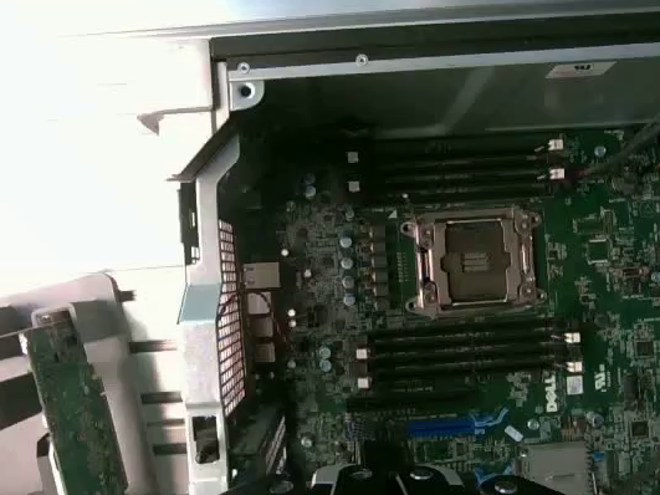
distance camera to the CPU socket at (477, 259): 34.9 centimetres
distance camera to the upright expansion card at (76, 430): 31.5 centimetres
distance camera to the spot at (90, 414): 33.1 centimetres
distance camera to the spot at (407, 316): 35.2 centimetres
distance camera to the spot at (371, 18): 20.8 centimetres
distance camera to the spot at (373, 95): 28.2 centimetres
